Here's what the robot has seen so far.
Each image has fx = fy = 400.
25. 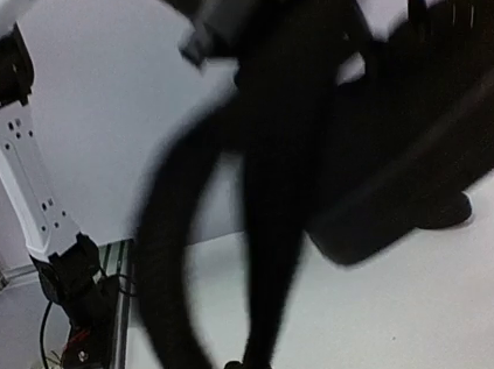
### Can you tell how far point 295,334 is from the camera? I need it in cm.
about 47.1 centimetres

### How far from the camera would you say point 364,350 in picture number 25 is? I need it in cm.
about 42.2 centimetres

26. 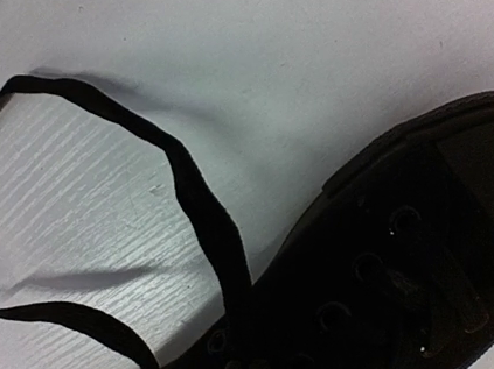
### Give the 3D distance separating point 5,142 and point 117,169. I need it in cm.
about 5.3 centimetres

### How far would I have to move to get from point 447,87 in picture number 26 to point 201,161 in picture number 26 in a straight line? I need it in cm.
about 10.1 centimetres

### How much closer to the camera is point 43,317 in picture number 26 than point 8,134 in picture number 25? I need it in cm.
23.8 centimetres

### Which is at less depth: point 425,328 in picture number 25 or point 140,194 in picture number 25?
point 425,328 in picture number 25

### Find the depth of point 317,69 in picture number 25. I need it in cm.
about 16.8 centimetres

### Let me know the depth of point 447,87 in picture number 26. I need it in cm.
about 14.3 centimetres

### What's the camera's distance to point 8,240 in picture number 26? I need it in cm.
about 15.1 centimetres

